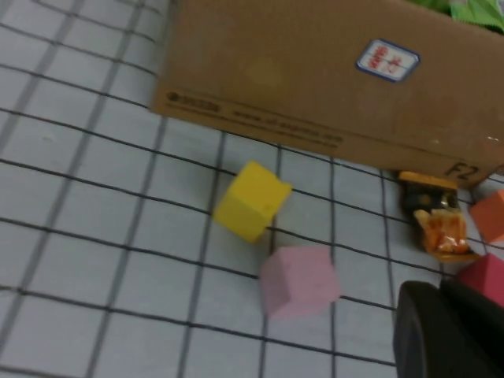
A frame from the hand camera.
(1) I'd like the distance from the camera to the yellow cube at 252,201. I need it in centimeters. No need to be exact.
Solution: 31 cm
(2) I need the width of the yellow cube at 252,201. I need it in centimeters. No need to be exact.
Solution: 4 cm
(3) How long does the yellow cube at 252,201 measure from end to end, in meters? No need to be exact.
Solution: 0.05 m
